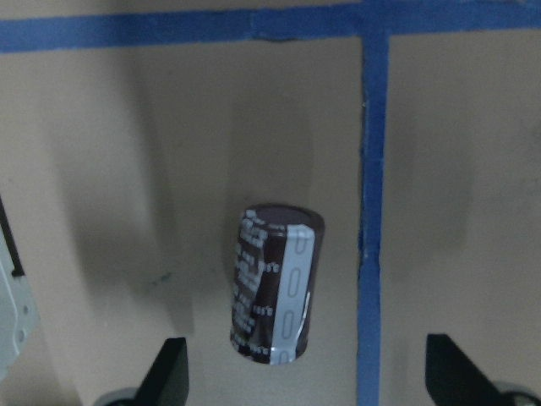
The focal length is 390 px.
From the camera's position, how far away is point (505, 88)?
5.75 inches

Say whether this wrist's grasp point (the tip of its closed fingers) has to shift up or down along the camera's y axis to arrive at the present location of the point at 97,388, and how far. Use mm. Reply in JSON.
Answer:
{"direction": "down", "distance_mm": 23}

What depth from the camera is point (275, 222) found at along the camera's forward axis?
13.0cm

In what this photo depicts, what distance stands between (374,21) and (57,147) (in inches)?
4.63

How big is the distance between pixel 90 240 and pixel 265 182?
0.070 metres

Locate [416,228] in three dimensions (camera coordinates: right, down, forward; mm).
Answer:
(58, 11, 161)

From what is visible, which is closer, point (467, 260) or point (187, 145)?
point (187, 145)

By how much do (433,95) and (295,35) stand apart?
5.5 cm

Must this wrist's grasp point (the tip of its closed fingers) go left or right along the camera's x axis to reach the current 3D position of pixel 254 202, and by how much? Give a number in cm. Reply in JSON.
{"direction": "left", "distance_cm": 1.9}

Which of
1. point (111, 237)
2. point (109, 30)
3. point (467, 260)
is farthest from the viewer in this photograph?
point (467, 260)

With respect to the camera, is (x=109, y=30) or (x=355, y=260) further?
(x=355, y=260)

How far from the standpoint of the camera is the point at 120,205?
0.475ft

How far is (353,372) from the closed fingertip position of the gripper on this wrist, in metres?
0.039

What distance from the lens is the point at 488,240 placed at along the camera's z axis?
0.547ft

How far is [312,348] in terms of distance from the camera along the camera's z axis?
0.175m

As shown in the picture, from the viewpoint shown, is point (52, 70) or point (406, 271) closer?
point (52, 70)

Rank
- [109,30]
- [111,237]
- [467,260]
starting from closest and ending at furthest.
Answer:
[109,30] < [111,237] < [467,260]

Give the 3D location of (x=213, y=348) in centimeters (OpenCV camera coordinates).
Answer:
(-2.6, 6.3, 16.9)

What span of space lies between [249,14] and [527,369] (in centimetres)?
20.8

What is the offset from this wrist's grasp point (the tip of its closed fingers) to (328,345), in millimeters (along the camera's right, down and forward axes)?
(12, 6, 15)

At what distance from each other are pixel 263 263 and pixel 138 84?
0.073m

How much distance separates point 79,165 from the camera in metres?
0.138

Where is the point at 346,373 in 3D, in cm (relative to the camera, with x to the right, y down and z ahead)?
(3.3, 8.0, 18.2)

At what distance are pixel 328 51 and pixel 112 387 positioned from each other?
164 millimetres

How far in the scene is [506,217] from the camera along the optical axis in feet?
0.538

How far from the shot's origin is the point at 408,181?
6.06 inches

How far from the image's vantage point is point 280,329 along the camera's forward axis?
0.135m
